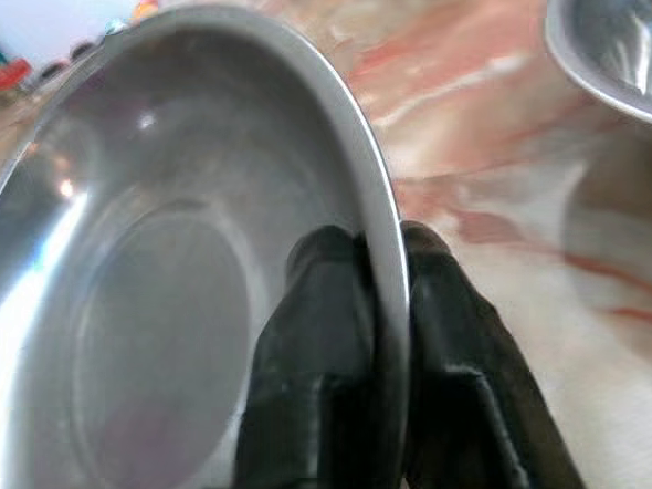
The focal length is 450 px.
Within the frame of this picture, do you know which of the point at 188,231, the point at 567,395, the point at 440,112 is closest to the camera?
the point at 567,395

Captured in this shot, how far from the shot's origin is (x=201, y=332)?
0.127 m

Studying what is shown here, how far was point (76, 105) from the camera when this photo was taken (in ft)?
0.523

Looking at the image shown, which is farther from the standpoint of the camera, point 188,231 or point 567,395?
point 188,231

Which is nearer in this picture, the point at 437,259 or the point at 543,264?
the point at 437,259

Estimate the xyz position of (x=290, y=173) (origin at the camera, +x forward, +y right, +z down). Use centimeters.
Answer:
(12.0, -1.0, -1.9)

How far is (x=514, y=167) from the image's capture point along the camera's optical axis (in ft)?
0.533

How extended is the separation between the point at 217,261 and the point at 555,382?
9.8cm

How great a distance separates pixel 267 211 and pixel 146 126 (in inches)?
2.75

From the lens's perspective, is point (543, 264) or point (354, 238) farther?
point (543, 264)

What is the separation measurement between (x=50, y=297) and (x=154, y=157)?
7.3 centimetres

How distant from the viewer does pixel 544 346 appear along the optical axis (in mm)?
119

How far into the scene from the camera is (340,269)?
68 millimetres

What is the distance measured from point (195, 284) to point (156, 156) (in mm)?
56

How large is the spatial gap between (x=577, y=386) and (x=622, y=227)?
0.164 feet

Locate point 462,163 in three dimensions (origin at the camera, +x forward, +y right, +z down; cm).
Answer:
(17.7, 5.4, -3.2)

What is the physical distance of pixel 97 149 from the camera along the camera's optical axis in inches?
6.66

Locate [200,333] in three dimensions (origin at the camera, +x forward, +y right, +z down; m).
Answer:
(0.127, -0.037, 0.026)

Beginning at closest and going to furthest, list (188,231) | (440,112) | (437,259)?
(437,259) → (188,231) → (440,112)

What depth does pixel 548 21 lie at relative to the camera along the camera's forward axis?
115 mm

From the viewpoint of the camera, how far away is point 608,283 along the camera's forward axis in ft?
0.395

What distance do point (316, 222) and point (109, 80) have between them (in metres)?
0.099

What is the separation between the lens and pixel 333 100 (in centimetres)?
8.3
